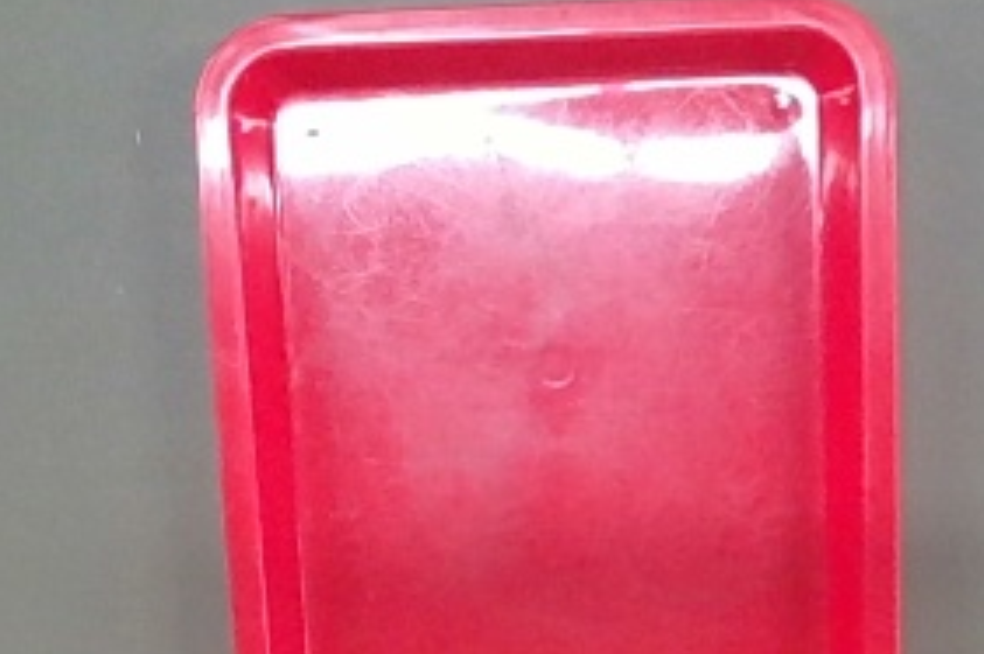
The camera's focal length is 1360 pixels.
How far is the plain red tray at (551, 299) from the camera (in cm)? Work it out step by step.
True size ≈ 26.4 cm
Opposite edges: (222, 442), (894, 411)
Size in the image = √((894 − 222)² + (442 − 411)²) = 673 px
Depth = focal length × true size / size in the image = 1360 × 26.4 / 673 = 53.3 cm
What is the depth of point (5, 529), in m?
0.57
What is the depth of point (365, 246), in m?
0.55
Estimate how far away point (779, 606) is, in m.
0.57
